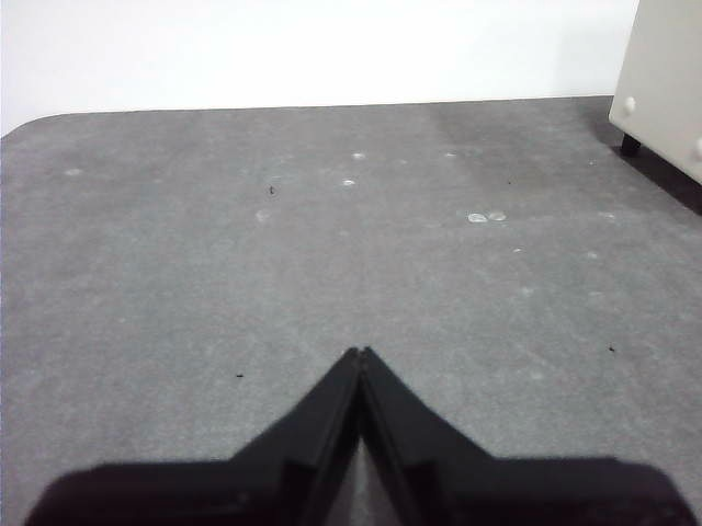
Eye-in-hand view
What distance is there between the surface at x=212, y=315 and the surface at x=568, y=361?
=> around 22.4 centimetres
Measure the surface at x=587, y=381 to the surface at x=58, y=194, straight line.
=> around 48.5 centimetres
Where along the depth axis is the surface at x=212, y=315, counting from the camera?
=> around 33.1 centimetres
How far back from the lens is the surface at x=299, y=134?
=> around 62.4 centimetres
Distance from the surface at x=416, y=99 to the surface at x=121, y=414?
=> around 60.5 centimetres
